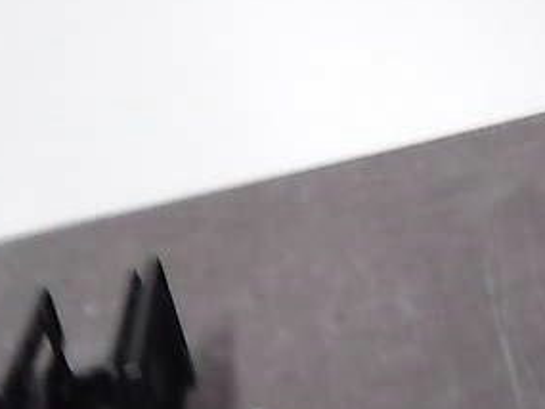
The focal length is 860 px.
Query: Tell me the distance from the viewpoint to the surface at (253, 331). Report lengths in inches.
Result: 21.0 in
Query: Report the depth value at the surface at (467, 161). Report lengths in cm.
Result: 72.8 cm
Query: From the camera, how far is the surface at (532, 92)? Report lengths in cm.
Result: 76.2 cm
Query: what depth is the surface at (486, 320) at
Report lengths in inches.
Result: 19.2 in
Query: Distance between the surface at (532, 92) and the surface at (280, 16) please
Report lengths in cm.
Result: 22.9 cm
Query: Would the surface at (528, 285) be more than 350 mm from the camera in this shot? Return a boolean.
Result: true
